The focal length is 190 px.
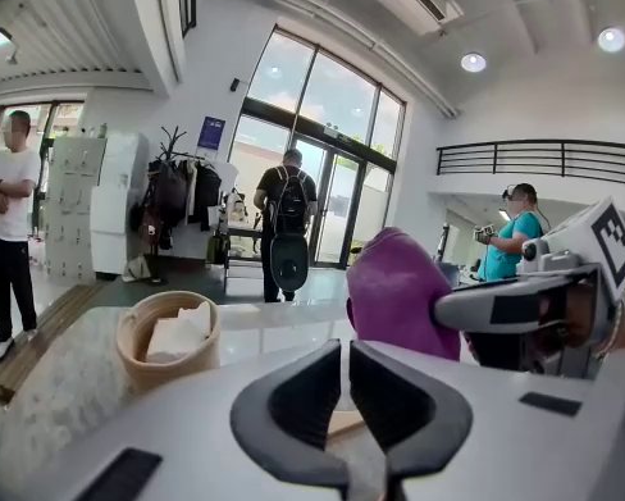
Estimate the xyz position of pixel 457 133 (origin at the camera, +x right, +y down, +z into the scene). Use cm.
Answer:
(363.4, -301.8, 363.1)

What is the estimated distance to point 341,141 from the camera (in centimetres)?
338.8

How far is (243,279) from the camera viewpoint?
2.638m

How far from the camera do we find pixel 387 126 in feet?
12.473

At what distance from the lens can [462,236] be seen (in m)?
5.226

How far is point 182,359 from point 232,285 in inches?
94.61

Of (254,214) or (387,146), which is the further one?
(387,146)

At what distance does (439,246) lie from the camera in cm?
481.8

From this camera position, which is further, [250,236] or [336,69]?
[336,69]

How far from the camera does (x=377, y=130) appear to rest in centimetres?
372.0

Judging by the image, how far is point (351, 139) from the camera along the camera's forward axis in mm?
3454

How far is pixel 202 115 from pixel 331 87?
8.106 ft

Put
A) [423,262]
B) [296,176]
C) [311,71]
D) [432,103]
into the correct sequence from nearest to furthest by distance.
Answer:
[423,262], [296,176], [311,71], [432,103]

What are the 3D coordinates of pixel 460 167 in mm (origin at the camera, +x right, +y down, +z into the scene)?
(3544, -2047, 3647)

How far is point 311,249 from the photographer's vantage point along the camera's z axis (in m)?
3.705

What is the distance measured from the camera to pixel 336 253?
12.954 ft

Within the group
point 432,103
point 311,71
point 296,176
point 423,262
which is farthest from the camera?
point 432,103

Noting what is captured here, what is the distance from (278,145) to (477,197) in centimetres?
476.1

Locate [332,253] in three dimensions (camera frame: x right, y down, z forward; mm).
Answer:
(400, 53, 3911)

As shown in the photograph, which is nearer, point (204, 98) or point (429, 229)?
point (204, 98)

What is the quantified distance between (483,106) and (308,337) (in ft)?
19.824

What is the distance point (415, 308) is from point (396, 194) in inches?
174.49

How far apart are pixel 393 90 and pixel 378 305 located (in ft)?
17.608
